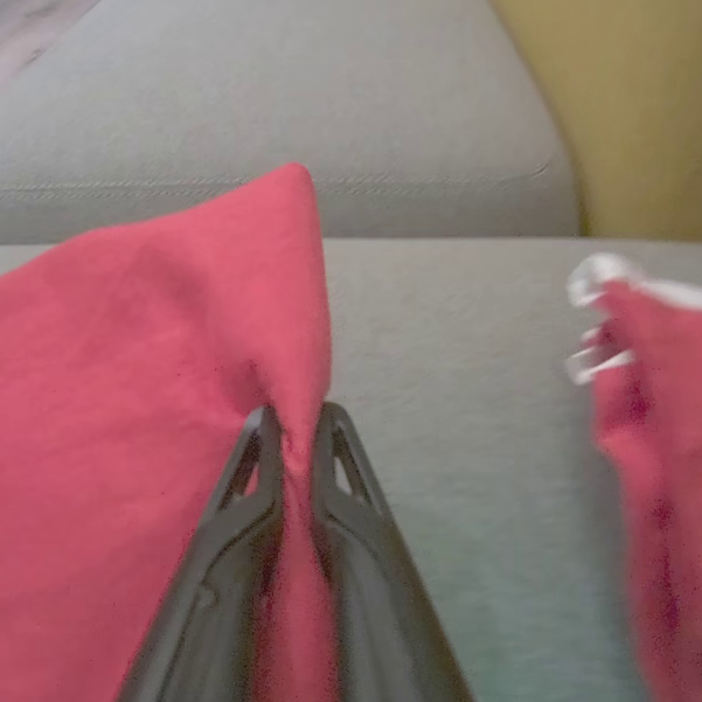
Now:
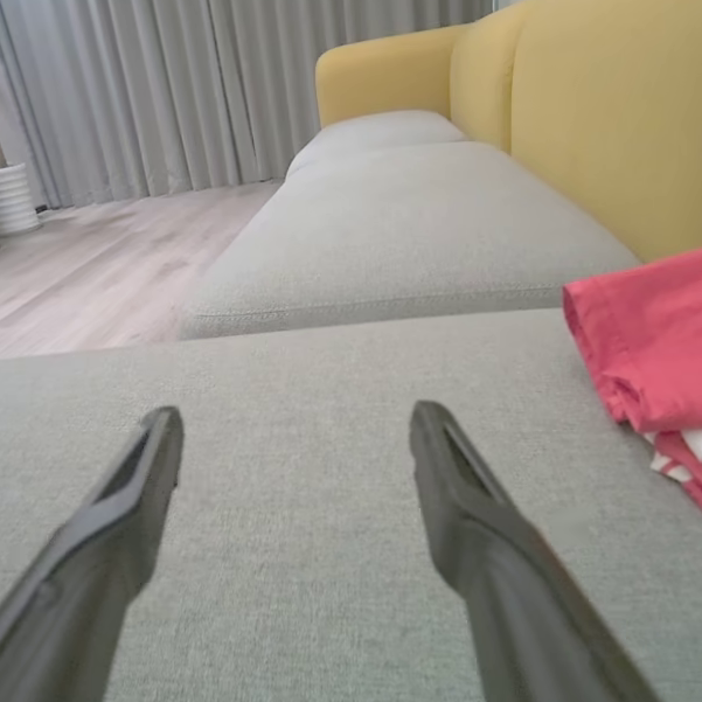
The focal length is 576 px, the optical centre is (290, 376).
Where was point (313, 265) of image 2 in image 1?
[114, 115]
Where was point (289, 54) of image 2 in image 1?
out of view
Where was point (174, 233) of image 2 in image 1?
[55, 4]
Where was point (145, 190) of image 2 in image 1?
out of view
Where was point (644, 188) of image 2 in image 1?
[590, 29]
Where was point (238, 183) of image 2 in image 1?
out of view
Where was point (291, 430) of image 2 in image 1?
out of view
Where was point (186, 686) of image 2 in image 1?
out of view
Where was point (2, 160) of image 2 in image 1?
out of view
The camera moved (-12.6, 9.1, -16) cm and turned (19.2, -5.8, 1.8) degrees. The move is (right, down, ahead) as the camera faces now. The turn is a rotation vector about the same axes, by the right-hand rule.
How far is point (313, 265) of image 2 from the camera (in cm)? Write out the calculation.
Match in image 1: (114, 115)
Lens distortion: small
Corrected for the turn = (114, 115) rotated by (-19.2, 5.8, -1.8) degrees = (184, 331)
Parallax in x = 184 - 313 = -129 px
Pixels from centre = 184 - 290 = -106 px
Depth = (focal length × move right - pixels from centre × move ahead) / parallax = (576 × (-12.6) - (-106) × (-16)) / (-129) = (-7257.6 - 1696) / (-129) = -8953.6 / (-129) = 69.4 cm
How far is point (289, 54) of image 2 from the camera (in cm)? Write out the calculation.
Match in image 1: out of view, so can't triangulate
Estimated depth ≈ 330.5 cm
